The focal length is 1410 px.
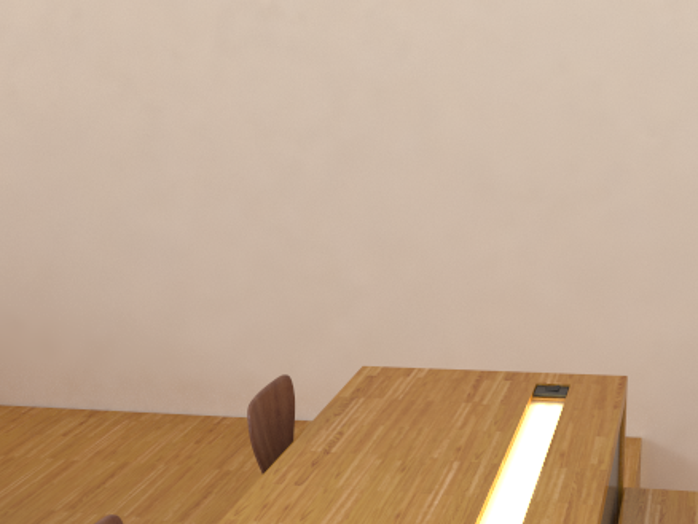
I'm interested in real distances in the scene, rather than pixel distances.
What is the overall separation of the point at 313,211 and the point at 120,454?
1.23 m

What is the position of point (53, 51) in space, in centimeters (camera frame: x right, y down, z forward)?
(-121, -86, 578)

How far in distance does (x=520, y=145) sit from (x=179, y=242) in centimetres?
142

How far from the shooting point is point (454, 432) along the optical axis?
353 cm

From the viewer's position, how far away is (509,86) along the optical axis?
5392mm

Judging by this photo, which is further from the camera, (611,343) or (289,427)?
(611,343)

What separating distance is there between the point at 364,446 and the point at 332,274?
7.49 ft

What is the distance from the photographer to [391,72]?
548 centimetres

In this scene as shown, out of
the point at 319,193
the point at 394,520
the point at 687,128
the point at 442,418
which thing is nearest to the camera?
the point at 394,520

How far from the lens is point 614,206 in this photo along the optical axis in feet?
17.6

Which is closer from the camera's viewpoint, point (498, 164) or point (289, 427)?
point (289, 427)

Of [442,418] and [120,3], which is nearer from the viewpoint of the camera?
[442,418]

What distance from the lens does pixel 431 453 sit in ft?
11.0

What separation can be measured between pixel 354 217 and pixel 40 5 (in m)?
1.54

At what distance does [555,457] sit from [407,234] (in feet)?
7.67

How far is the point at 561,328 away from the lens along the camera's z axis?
5501 mm

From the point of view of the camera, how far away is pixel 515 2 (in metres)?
5.33

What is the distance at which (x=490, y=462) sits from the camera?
329 cm

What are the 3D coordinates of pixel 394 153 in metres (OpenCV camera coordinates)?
(0.17, -0.41, 5.53)

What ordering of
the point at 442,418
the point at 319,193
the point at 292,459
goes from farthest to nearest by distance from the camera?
1. the point at 319,193
2. the point at 442,418
3. the point at 292,459

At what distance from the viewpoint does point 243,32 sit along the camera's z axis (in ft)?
18.3

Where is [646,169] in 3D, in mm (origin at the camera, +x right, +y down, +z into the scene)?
(1075, -329, 5332)

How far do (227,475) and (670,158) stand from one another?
1974 millimetres
